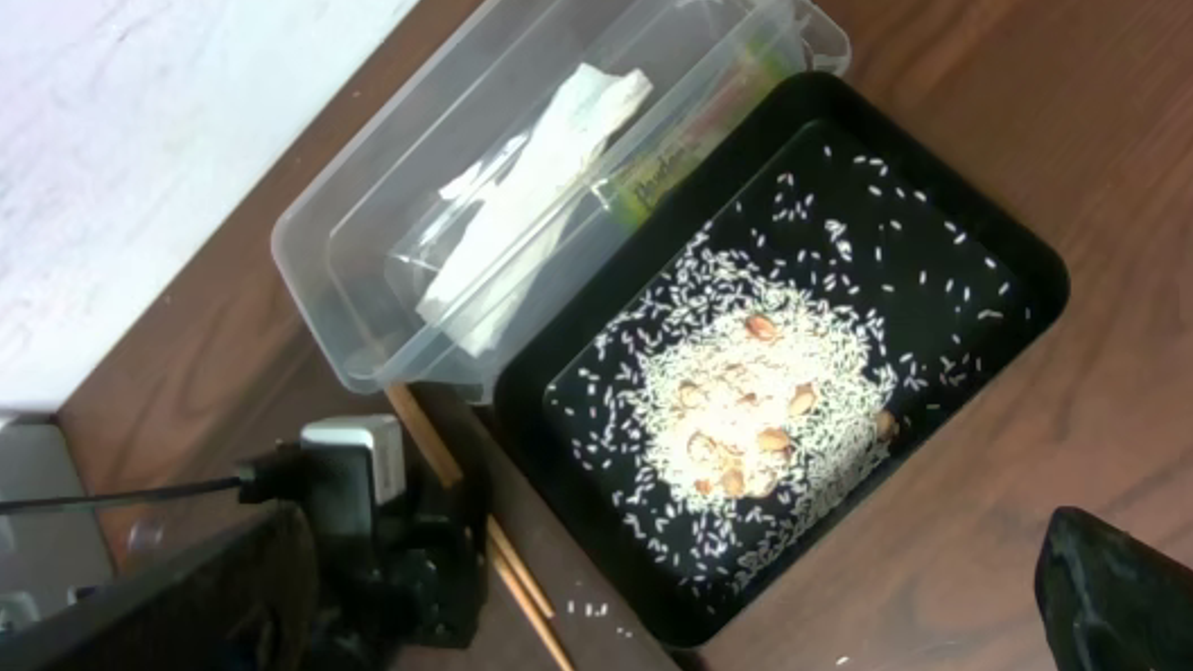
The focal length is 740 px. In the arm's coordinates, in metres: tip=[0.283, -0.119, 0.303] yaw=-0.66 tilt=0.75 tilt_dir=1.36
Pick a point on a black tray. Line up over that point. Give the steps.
Black tray: pixel (956, 245)
Going straight down, the gripper lands at: (890, 500)
Offset right in the picture ≈ 0.041 m
Offset up in the picture ≈ 0.132 m
Picture right, in the arm's axes = (cos(yaw), sin(yaw)) = (cos(-0.66), sin(-0.66)) = (0.790, -0.613)
Picture up, in the arm's axes = (-sin(yaw), cos(yaw)) = (0.613, 0.790)
Move = offset right · picture right + offset up · picture up = 0.041 · (0.790, -0.613) + 0.132 · (0.613, 0.790) = (0.113, 0.079) m
Target = tip + move = (0.283, -0.119) + (0.113, 0.079) = (0.396, -0.040) m
Distance to move = √(0.113² + 0.079²) = 0.138 m
Already lined up (within 0.02 m)? 0.138 ≥ 0.02, so no
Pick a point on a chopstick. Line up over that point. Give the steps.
Chopstick: pixel (509, 565)
Going straight down, the gripper lands at: (890, 500)
Offset right in the picture ≈ -0.224 m
Offset up in the picture ≈ -0.044 m
Picture right, in the arm's axes = (cos(yaw), sin(yaw)) = (cos(-0.66), sin(-0.66)) = (0.790, -0.613)
Picture up, in the arm's axes = (-sin(yaw), cos(yaw)) = (0.613, 0.790)
Move = offset right · picture right + offset up · picture up = -0.224 · (0.790, -0.613) + (-0.044) · (0.613, 0.790) = (-0.204, 0.103) m
Target = tip + move = (0.283, -0.119) + (-0.204, 0.103) = (0.079, -0.016) m
Distance to move = √((-0.204)² + 0.103²) = 0.229 m
Already lined up (within 0.02 m)? 0.229 ≥ 0.02, so no
